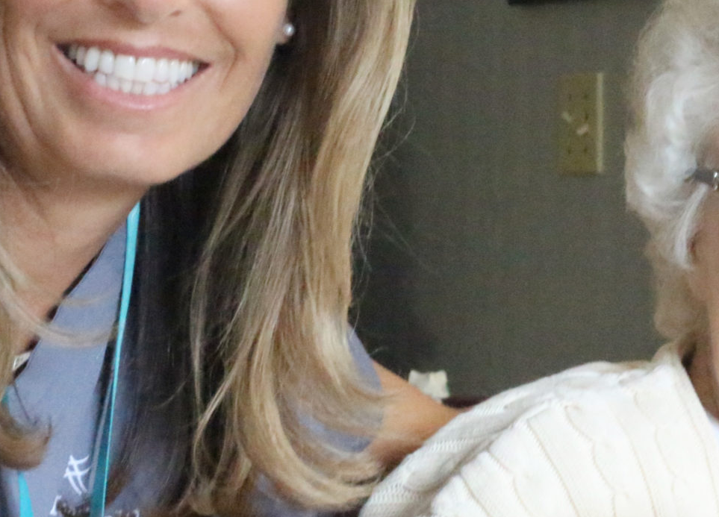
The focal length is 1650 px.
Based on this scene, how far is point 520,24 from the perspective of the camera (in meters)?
2.52

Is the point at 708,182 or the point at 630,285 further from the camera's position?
the point at 630,285

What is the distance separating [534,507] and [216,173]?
473mm

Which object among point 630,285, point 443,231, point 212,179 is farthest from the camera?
point 443,231

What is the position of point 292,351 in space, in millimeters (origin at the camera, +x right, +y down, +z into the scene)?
(-63, 87, 1568)

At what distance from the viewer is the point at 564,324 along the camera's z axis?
244 centimetres

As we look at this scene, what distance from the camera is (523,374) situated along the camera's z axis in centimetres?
255

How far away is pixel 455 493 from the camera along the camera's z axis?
1.40 m

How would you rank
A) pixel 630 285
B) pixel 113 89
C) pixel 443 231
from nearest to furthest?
1. pixel 113 89
2. pixel 630 285
3. pixel 443 231

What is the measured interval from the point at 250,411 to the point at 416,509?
0.58ft

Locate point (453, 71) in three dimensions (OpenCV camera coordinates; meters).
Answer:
(0.16, -0.31, 2.71)

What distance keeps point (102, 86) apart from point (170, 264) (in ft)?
1.10

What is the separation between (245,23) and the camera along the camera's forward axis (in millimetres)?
1385

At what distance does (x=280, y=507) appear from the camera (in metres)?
1.57

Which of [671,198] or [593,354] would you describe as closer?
[671,198]

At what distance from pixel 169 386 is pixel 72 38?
0.42m

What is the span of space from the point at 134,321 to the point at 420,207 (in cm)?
129

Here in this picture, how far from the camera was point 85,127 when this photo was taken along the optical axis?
1.35 m

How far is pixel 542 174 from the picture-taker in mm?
2492

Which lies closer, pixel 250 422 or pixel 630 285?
pixel 250 422

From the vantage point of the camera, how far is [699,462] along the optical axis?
4.61ft

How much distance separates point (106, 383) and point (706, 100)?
1.99 ft

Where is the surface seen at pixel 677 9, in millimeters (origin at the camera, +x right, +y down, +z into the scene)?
(290, -227, 1482)
